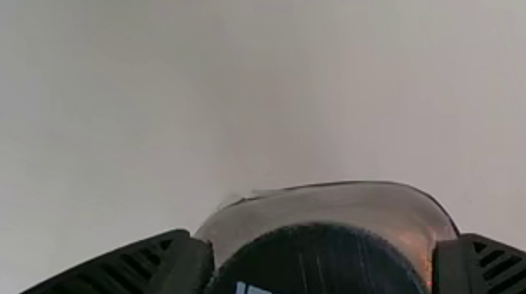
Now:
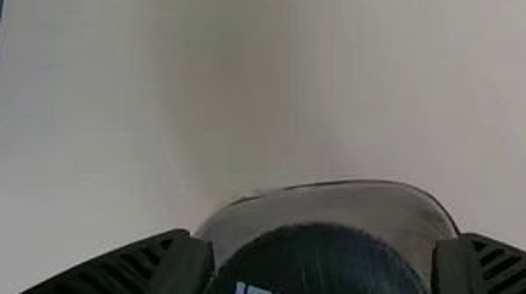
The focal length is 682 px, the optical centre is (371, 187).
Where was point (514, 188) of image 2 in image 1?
[348, 37]
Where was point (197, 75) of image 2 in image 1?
out of view
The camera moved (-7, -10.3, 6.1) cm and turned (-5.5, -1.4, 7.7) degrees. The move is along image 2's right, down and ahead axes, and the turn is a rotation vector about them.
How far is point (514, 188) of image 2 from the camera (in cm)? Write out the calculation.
Match in image 1: (348, 37)
Lens distortion: small
Corrected for the turn = (348, 37) rotated by (5.5, 1.4, -7.7) degrees = (339, -29)
Parallax in y = -29 - 188 = -217 px
Pixels from centre = -29 - 187 = -216 px
Depth = (focal length · move down - pixels from centre · move ahead) / parallax = (682 · (-10.3) - (-216) · 6.1) / (-217) = (-7024.6 - (-1317.6)) / (-217) = -5707 / (-217) = 26.3 cm
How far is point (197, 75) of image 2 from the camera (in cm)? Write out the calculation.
Match in image 1: out of view, so can't triangulate
Depth ≈ 28.3 cm
